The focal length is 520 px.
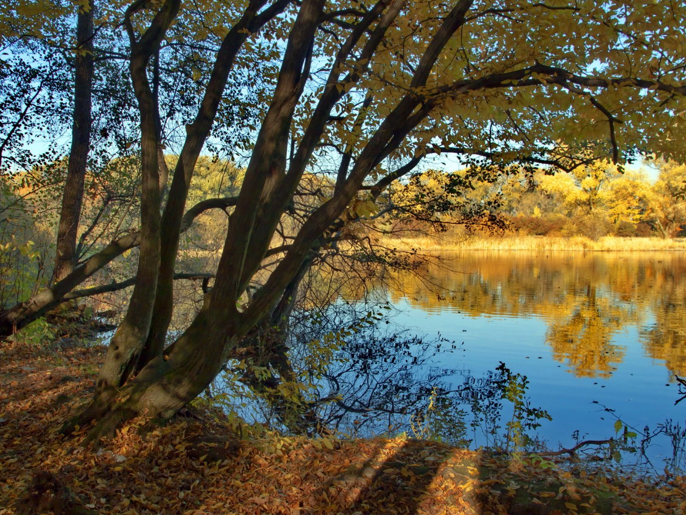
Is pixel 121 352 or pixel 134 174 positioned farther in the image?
pixel 134 174

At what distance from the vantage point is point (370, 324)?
10443 millimetres

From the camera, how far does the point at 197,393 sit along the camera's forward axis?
3791 millimetres

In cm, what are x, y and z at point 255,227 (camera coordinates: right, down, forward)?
(-66, -23, 391)

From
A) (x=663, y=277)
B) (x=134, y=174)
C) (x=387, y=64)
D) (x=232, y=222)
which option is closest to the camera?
(x=232, y=222)

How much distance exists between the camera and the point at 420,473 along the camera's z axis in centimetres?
329

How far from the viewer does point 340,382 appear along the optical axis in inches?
331

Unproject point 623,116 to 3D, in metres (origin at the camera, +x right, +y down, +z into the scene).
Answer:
(1.99, -1.00, 3.74)

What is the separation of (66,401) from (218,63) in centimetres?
309

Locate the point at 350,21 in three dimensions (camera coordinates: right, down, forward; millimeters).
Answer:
(87, -2852, 6322)

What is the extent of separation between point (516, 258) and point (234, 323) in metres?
30.8

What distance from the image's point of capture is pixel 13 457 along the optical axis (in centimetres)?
336

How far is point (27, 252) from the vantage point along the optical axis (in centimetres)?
660

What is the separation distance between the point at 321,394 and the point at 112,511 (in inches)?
200

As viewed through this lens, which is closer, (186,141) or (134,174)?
(186,141)

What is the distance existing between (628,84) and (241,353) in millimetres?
7633

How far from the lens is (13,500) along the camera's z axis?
276cm

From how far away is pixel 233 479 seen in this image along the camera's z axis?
3173 mm

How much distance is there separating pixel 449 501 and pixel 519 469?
713mm

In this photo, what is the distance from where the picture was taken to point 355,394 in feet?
25.8

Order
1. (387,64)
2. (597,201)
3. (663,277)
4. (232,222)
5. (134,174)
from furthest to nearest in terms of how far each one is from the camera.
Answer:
(597,201) > (663,277) > (134,174) > (387,64) > (232,222)

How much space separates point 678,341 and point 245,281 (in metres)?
10.1
